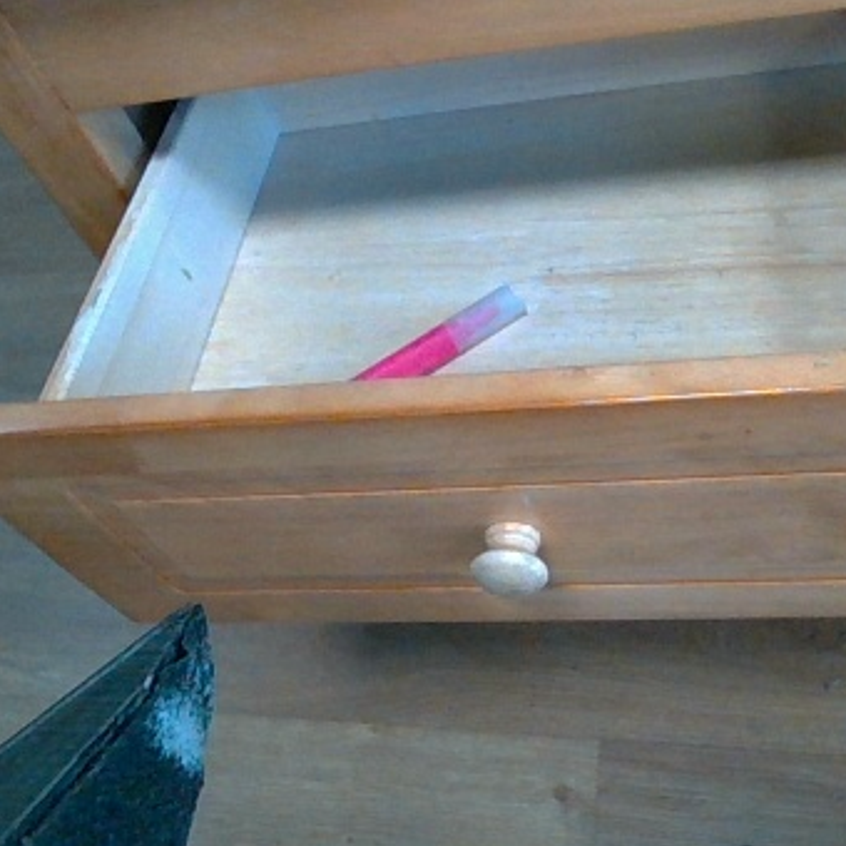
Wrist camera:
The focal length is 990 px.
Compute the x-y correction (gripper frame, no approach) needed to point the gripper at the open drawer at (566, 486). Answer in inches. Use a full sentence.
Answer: In the tool frame, pointing the fingers straight at the open drawer at (566, 486) calls for a shift of 0.3 inches to the right and 4.1 inches down.
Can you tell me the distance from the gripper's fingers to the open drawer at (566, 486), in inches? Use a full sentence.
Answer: The Euclidean distance from the gripper fingertips to the open drawer at (566, 486) is 8.0 inches.
